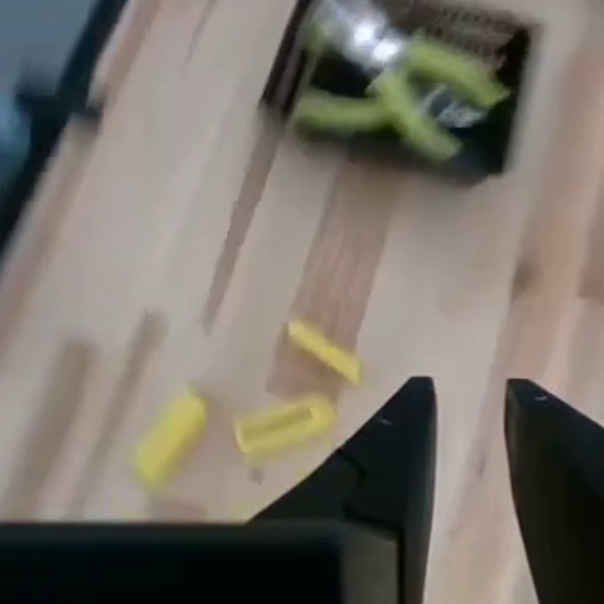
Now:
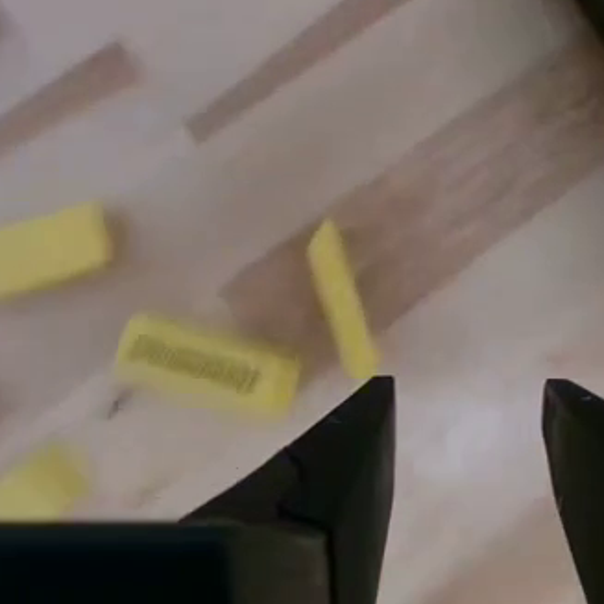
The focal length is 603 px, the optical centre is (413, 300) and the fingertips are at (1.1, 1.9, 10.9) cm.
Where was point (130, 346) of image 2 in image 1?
[242, 437]
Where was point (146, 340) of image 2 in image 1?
[247, 429]
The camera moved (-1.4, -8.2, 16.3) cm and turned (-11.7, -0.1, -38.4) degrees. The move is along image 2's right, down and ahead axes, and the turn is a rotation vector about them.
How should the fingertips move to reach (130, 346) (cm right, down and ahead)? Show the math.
Match in image 1: (242, 437)
Lens distortion: small
Without the rotation = (242, 437) rotated by (11.7, 0.1, 38.4) degrees = (236, 187)
Parallax in y = 187 − 346 = -159 px
Pixels from centre = 187 − 300 = -113 px
Depth = (focal length × move down − pixels from centre × move ahead) ÷ parallax = (603 × (-8.2) − (-113) × 16.3) ÷ (-159) = (-4944.6 − (-1841.9)) ÷ (-159) = -3102.7 ÷ (-159) = 19.5 cm
Right of the camera = (x − centre x) × depth ÷ focal length = (130 − 413) × 19.5 ÷ 603 = -9.2 cm
Down from the camera = (y − centre y) × depth ÷ focal length = (346 − 300) × 19.5 ÷ 603 = 1.5 cm
From the fingertips = (right, down, depth) − fingertips = (-9.2, 1.5, 19.5) − (1.1, 1.9, 10.9) = (-10.3, -0.4, 8.6) cm
Would closing now pinch that exact spot? no
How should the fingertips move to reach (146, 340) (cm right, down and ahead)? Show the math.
Match in image 1: (247, 429)
Lens distortion: small
Without the rotation = (247, 429) rotated by (11.7, 0.1, 38.4) degrees = (244, 184)
Parallax in y = 184 − 340 = -156 px
Pixels from centre = 184 − 300 = -116 px
Depth = (focal length × move down − pixels from centre × move ahead) ÷ parallax = (603 × (-8.2) − (-116) × 16.3) ÷ (-156) = (-4944.6 − (-1890.8)) ÷ (-156) = -3053.8 ÷ (-156) = 19.6 cm
Right of the camera = (x − centre x) × depth ÷ focal length = (146 − 413) × 19.6 ÷ 603 = -8.7 cm
Down from the camera = (y − centre y) × depth ÷ focal length = (340 − 300) × 19.6 ÷ 603 = 1.3 cm
From the fingertips = (right, down, depth) − fingertips = (-8.7, 1.3, 19.6) − (1.1, 1.9, 10.9) = (-9.8, -0.6, 8.7) cm
Would closing now pinch that exact spot? no
